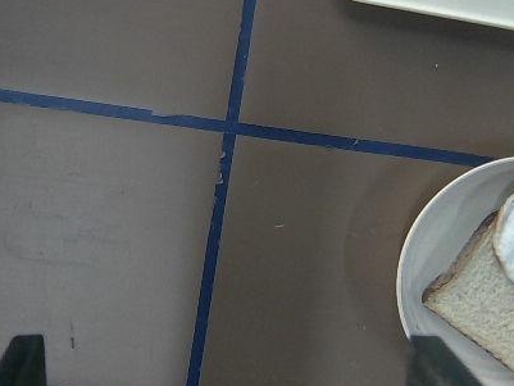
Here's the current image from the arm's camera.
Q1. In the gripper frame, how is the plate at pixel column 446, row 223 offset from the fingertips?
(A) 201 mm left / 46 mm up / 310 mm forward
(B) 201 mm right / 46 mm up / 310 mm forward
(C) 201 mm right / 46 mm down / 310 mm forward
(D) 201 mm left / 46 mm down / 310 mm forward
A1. C

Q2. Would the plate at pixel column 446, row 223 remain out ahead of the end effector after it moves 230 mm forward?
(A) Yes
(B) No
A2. A

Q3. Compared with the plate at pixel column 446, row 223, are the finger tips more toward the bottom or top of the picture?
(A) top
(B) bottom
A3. B

